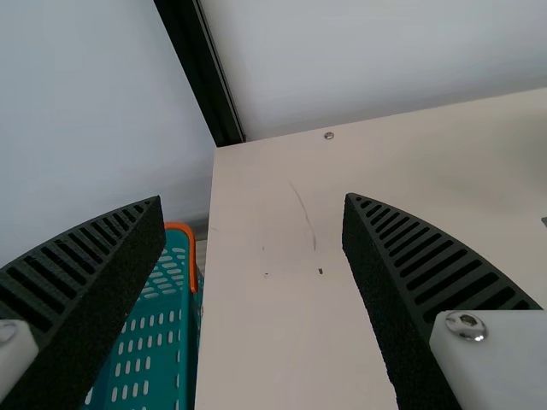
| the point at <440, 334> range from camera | 6.7 cm |
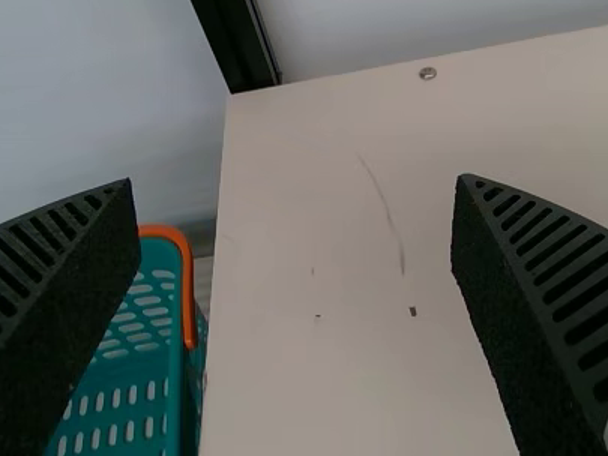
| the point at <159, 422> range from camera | 59.9 cm |
